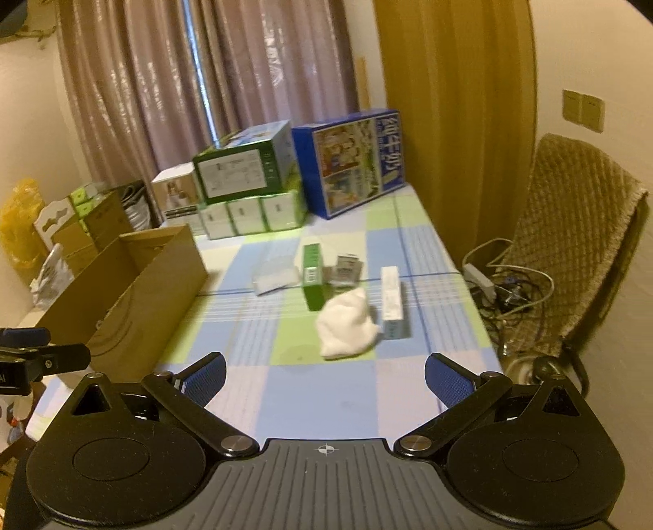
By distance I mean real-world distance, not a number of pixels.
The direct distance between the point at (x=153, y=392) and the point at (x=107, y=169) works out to 233.1cm.
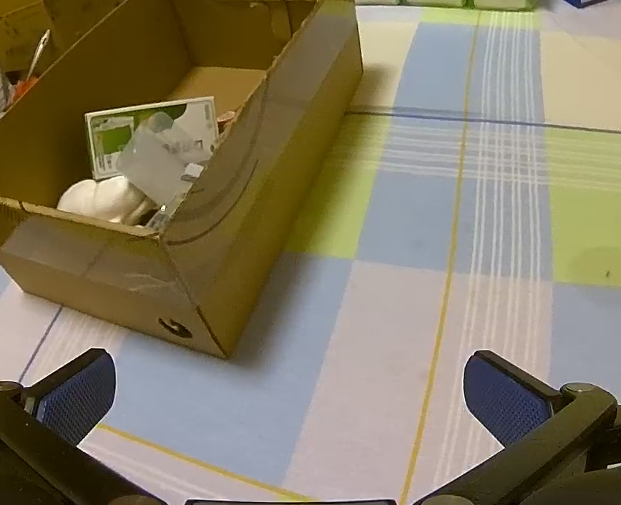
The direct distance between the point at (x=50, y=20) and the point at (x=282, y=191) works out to 107.5cm.
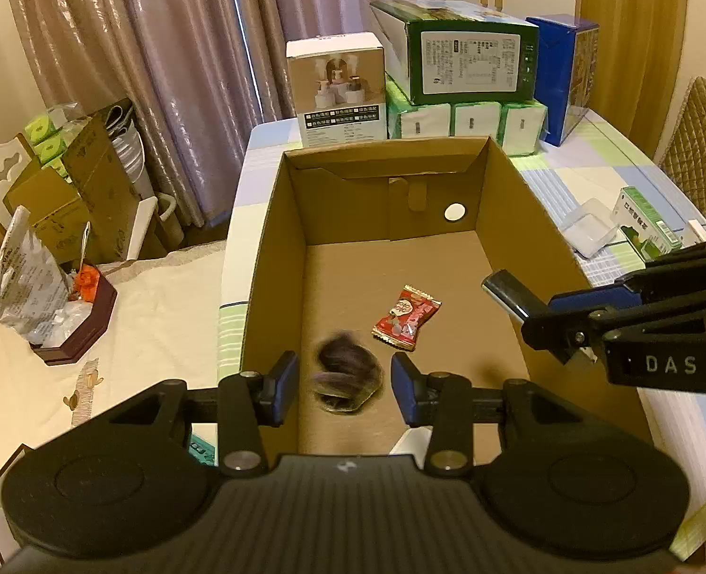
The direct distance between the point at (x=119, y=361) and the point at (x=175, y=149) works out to 110.7cm.
